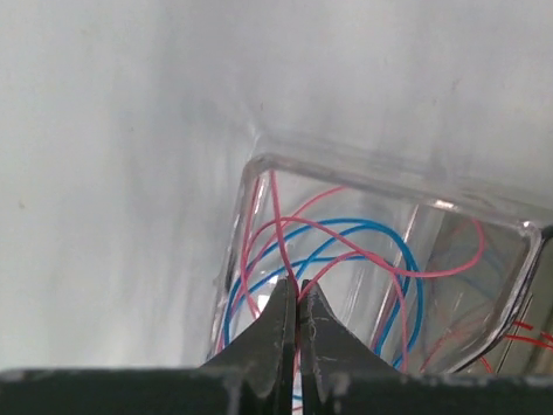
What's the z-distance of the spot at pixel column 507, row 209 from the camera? Maybe 18.5 cm.
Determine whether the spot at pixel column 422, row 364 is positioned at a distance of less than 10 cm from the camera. No.
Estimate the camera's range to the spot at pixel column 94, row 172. Its depth is about 17.4 cm.
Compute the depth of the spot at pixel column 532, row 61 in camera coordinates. It's about 17.2 cm away.
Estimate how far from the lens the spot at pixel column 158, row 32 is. Approximately 16.3 cm.
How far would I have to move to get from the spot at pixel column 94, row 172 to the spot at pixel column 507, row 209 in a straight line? About 16.5 cm.
